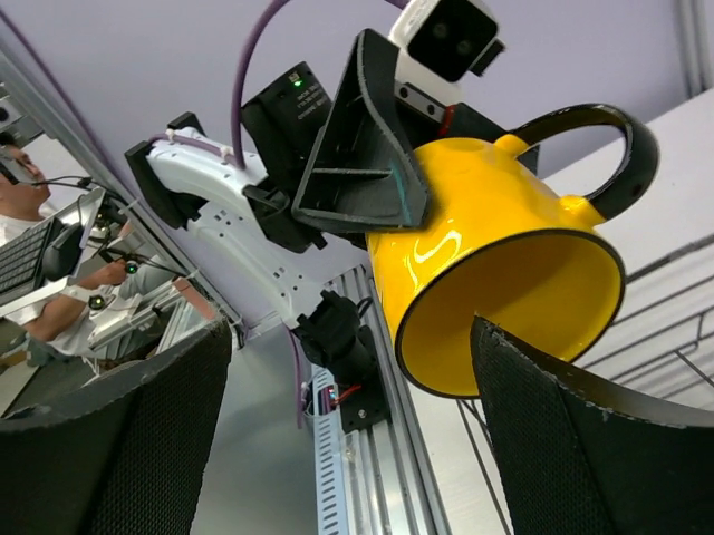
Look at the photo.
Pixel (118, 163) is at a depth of 76.7 cm.
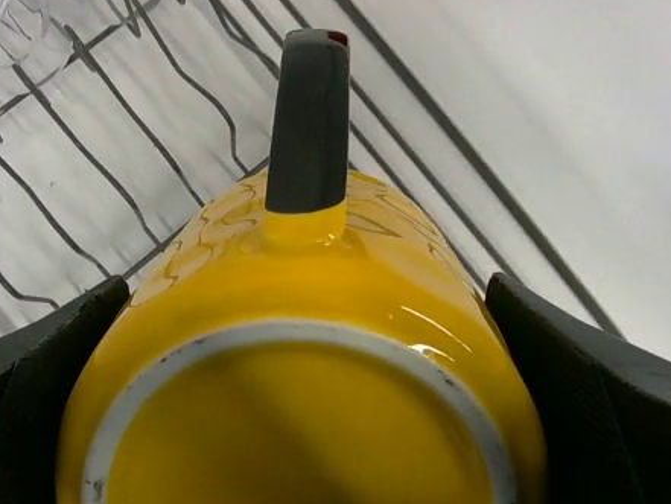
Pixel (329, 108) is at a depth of 10.2 cm.
